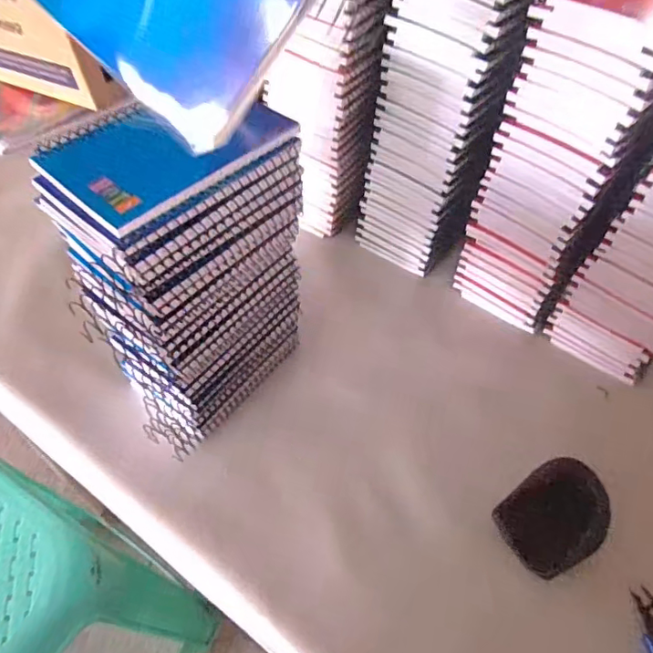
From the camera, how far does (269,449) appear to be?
440mm

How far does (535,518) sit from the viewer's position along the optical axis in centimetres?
39.7

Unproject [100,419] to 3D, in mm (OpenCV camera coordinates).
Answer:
(-191, 78, 450)

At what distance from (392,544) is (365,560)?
0.02m

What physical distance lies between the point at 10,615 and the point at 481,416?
53.7 cm

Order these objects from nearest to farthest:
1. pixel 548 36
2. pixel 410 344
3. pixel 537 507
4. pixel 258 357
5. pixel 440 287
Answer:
pixel 548 36
pixel 537 507
pixel 258 357
pixel 410 344
pixel 440 287

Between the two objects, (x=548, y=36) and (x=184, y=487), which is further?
(x=184, y=487)

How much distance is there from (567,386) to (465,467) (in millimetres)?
141

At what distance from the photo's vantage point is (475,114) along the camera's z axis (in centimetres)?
42.2

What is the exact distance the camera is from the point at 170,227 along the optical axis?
0.28 m

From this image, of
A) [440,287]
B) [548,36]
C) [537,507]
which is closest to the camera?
[548,36]

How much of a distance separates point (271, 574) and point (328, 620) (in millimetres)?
52

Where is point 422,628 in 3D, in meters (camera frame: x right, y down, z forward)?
(0.067, 0.209, 0.369)

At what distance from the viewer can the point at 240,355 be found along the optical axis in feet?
1.39

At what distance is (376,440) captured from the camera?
0.44m

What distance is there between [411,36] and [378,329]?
0.24 meters

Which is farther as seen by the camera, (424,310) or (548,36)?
(424,310)

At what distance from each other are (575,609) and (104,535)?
55.1 cm

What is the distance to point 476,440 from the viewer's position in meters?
0.44

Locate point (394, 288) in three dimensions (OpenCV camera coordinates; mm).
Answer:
(69, -38, 541)

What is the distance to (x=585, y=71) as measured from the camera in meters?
0.36

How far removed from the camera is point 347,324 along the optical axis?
1.647 ft

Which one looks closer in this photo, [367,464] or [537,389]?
[367,464]
